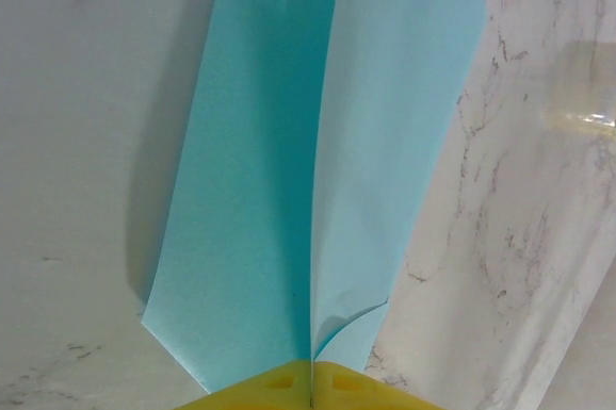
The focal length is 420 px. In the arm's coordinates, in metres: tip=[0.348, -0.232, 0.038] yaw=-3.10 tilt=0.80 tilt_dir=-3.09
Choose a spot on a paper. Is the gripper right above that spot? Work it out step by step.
Paper: at (236, 308)
Where the gripper would land: (246, 333)
Offset right in the picture ≈ -0.002 m
Offset up in the picture ≈ 0.009 m
Picture right, in the arm's axes = (cos(yaw), sin(yaw)) = (cos(-3.10), sin(-3.10)) = (-0.999, -0.042)
Picture up, in the arm's axes = (-sin(yaw), cos(yaw)) = (0.042, -0.999)
Move = offset right * picture right + offset up * picture up = -0.002 * (-0.999, -0.042) + 0.009 * (0.042, -0.999) = (0.002, -0.009) m
Goal = tip + move = (0.348, -0.232) + (0.002, -0.009) = (0.350, -0.241) m
Distance to move = sqrt(0.002^2 + (-0.009)^2) = 0.009 m
Lined up (within 0.02 m)? 0.009 < 0.02, so yes
